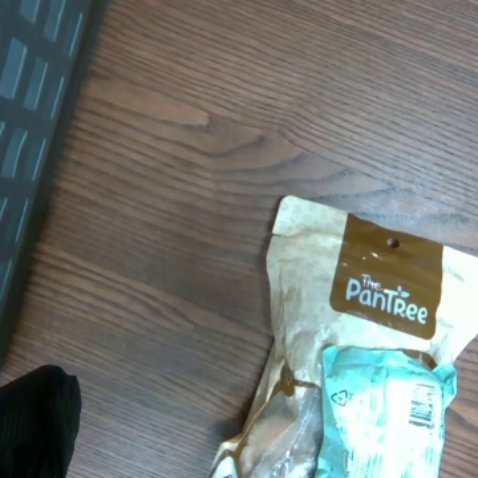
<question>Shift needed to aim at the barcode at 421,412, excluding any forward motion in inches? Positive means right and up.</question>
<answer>+3.1, -4.6</answer>
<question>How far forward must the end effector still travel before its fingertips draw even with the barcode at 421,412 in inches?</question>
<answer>3.9</answer>
